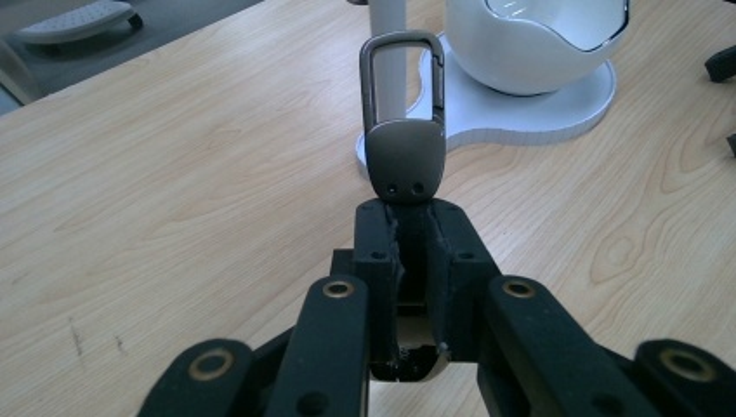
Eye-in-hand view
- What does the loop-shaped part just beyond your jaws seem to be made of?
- Dark grey metal
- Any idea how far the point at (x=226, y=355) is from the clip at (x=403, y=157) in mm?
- roughly 69 millimetres
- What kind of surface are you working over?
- A light wood-grain tabletop
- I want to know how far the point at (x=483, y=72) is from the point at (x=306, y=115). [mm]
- roughly 153 millimetres
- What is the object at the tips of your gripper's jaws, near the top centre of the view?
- A metal carabiner-style clip
